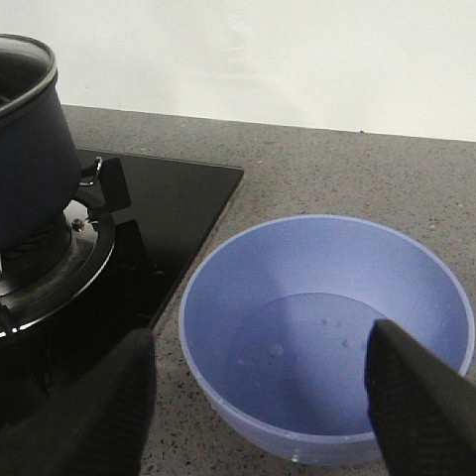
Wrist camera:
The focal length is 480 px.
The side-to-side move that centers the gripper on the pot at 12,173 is 0.14 metres left.
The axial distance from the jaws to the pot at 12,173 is 0.18 metres.
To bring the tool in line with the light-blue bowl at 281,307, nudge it right.
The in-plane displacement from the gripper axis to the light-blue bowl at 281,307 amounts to 0.01 metres right and 0.09 metres down.
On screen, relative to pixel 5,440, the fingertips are higher.
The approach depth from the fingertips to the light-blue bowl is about 0.18 metres.
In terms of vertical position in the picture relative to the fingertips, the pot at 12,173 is further up.
